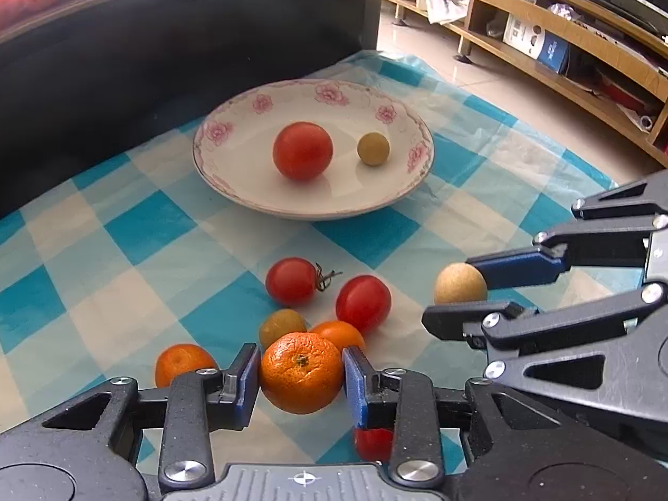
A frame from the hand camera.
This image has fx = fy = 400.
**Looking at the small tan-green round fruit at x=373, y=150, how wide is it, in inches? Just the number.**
1.0

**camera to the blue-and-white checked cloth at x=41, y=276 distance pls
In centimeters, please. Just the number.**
23.1

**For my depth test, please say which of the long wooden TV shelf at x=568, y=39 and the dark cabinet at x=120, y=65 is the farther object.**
long wooden TV shelf

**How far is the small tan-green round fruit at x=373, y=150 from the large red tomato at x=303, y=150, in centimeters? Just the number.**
5.5

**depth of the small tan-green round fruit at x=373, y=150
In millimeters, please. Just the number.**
276

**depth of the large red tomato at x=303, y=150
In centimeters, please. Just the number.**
25.7

